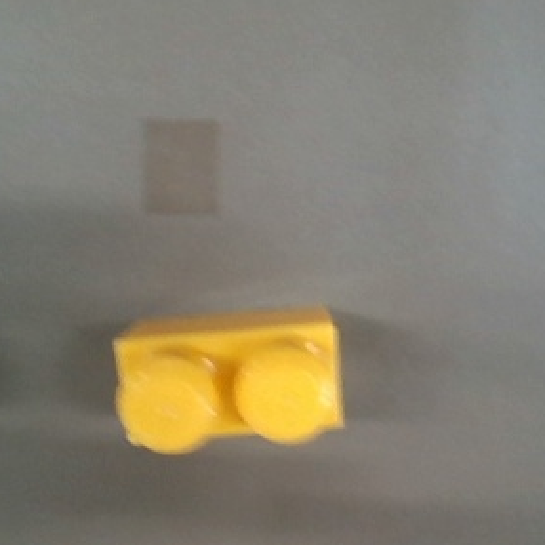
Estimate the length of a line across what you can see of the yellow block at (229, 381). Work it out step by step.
Real size: about 6.2 cm
Edges: (116, 391), (340, 372)
Size in the image = sqrt((340 - 116)^2 + (391 - 372)^2) = 225 px
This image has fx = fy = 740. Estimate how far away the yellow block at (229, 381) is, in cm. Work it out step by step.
Depth = focal length * real size / size in the image = 740 * 6.2 / 225 = 20.4 cm
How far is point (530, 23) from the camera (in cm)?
23.4
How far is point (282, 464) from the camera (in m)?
0.256
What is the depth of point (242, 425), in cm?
20.9
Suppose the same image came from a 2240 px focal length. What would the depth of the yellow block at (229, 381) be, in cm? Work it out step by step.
Depth = focal length * real size / size in the image = 2240 * 6.2 / 225 = 61.7 cm
